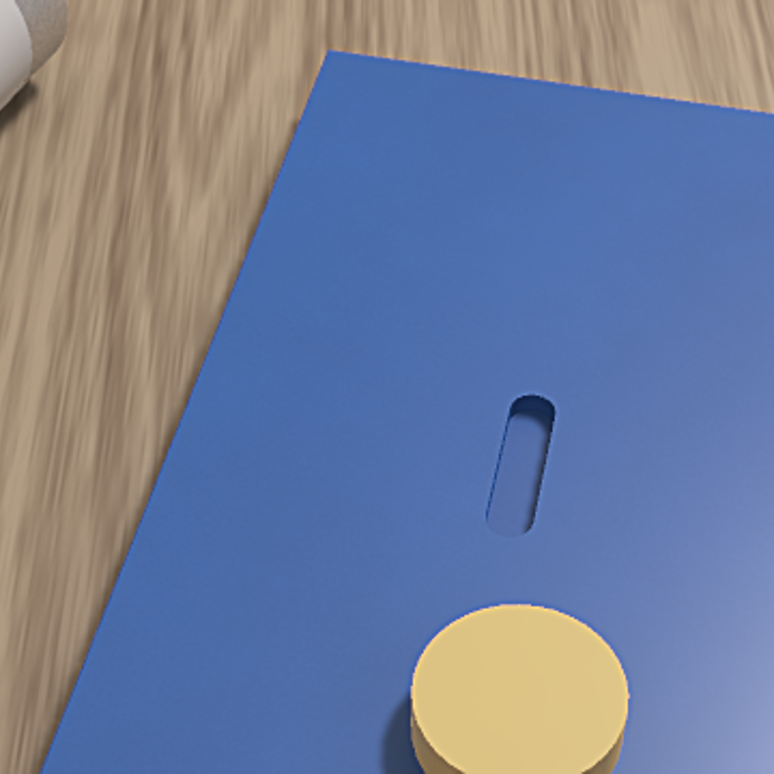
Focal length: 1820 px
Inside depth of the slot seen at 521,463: 4 mm
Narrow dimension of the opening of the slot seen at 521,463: 9 mm
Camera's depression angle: 47°
